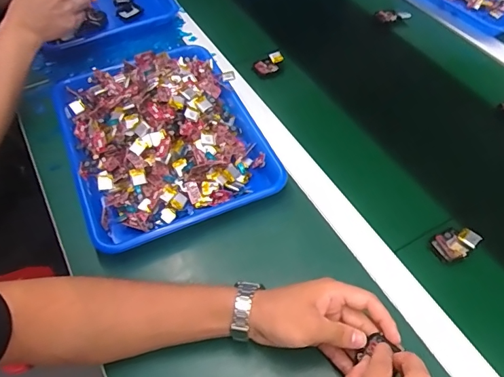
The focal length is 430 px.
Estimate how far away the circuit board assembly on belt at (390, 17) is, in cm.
80.1
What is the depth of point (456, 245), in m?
0.503
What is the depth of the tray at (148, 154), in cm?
59.7
